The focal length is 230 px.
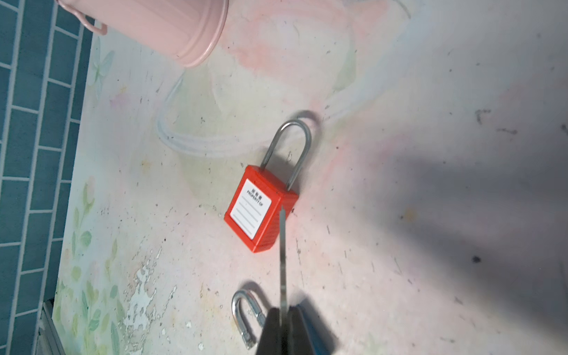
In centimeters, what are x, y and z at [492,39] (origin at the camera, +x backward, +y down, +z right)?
(-11.4, -6.1, 9.8)

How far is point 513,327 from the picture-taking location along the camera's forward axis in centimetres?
10.0

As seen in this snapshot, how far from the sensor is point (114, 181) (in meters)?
0.346

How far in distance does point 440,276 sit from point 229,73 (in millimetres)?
212

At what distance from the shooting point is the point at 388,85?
138mm

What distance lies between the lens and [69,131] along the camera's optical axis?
498 millimetres

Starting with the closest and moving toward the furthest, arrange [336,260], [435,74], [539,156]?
[539,156] → [435,74] → [336,260]

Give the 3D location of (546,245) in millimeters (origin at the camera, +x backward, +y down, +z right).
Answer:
(-97, 26, 108)

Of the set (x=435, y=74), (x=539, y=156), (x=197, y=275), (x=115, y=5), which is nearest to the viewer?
(x=539, y=156)

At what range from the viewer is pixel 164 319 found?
0.814 ft

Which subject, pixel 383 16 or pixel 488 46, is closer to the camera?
pixel 488 46

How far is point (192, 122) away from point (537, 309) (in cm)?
27.2

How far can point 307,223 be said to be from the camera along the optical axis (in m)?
0.160

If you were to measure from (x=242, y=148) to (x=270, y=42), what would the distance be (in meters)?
0.083

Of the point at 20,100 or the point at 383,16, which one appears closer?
the point at 383,16

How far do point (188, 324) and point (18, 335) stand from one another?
590 millimetres

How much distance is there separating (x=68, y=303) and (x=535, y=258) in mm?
636

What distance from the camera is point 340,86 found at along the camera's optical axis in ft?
0.508

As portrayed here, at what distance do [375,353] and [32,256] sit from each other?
27.27 inches

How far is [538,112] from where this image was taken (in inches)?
4.04

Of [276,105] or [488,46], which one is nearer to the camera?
[488,46]

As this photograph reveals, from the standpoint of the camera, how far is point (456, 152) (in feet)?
0.386

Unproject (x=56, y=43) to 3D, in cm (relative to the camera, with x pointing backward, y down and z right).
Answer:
(-46.0, -24.2, -43.9)
